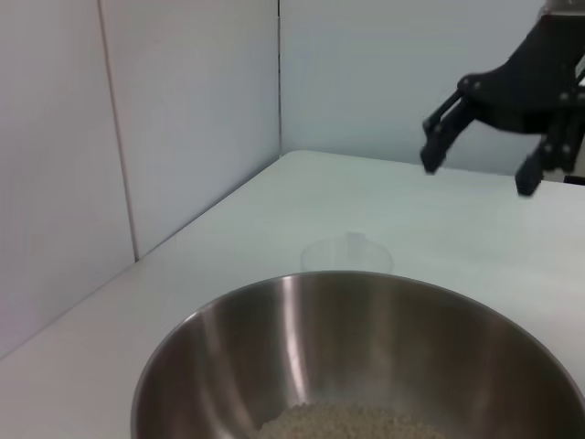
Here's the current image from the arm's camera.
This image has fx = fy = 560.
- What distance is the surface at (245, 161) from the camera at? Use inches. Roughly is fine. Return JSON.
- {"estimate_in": 31}
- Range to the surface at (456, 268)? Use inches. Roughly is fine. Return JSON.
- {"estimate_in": 22}
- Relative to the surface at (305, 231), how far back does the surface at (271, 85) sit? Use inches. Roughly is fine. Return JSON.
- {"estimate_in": 7}
